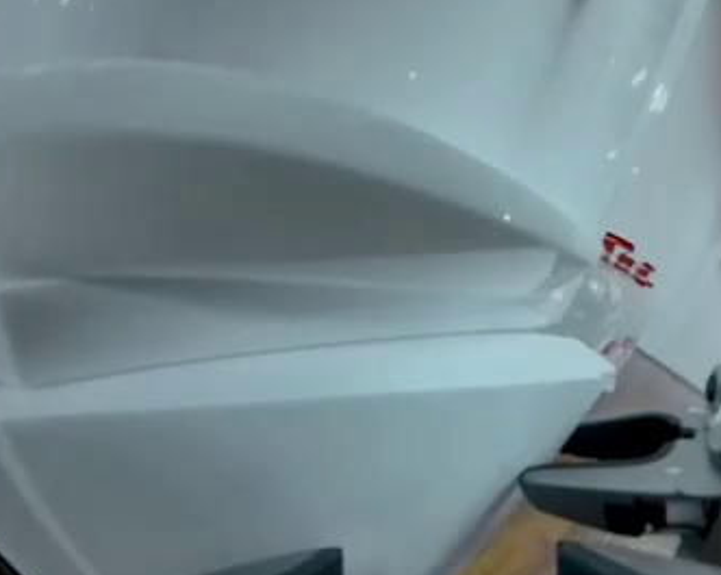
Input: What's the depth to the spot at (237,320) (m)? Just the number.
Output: 0.082
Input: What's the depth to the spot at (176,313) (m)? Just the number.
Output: 0.074
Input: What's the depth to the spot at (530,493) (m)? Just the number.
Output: 0.135
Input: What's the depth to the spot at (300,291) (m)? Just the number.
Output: 0.087
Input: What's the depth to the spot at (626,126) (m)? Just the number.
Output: 0.158
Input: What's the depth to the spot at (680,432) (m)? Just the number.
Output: 0.119
